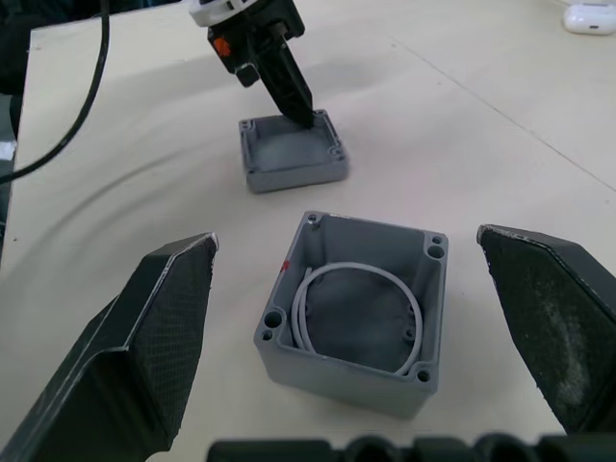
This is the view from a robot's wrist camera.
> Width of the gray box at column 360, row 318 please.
roughly 6.9 cm
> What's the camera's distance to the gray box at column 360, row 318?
Depth: 18.9 cm.
